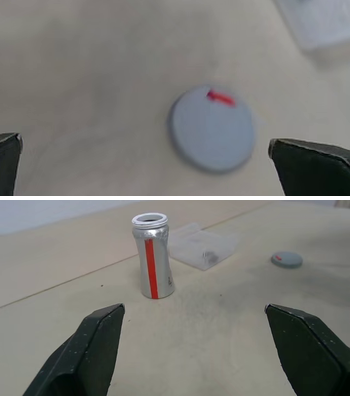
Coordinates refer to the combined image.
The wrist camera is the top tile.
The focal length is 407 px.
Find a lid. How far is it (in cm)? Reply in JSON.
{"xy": [212, 128], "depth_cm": 22.6}
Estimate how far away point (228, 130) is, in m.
0.228
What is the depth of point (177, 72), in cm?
23.5
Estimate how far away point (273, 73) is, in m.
0.254
